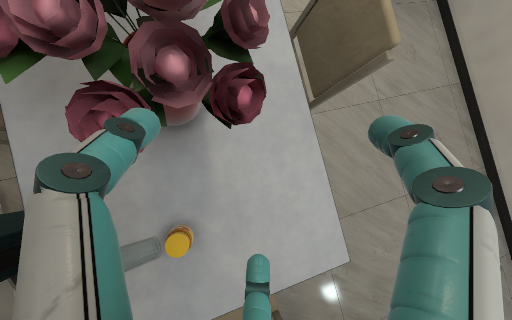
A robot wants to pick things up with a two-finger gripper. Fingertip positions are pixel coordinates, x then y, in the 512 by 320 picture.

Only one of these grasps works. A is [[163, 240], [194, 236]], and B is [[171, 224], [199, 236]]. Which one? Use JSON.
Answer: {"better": "A", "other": "slips"}

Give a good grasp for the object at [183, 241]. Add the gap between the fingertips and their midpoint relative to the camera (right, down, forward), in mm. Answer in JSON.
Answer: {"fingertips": [[163, 234], [195, 245]], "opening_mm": 87, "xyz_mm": [-200, 210, 562]}

